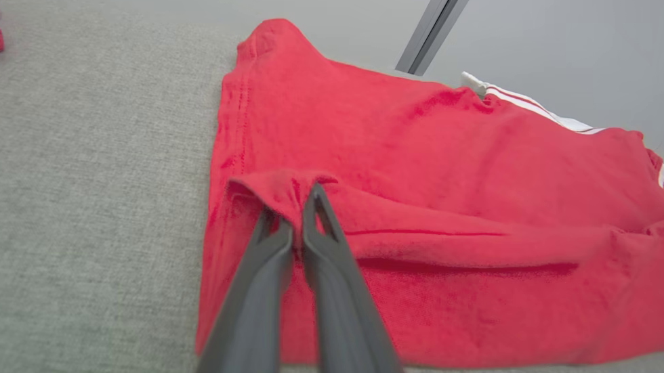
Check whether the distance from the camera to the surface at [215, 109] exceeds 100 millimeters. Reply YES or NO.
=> YES
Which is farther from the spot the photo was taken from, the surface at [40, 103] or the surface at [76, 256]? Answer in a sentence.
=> As for the surface at [40, 103] and the surface at [76, 256], the farther away is the surface at [40, 103].
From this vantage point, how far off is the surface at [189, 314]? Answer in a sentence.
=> By my estimate, the surface at [189, 314] is 117 millimeters from the camera.
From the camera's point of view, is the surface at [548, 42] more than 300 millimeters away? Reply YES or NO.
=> YES
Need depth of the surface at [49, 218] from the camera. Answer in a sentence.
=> Along the camera's viewing axis, the surface at [49, 218] is 121 millimeters out.
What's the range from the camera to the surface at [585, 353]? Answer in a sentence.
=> By my estimate, the surface at [585, 353] is 160 millimeters from the camera.
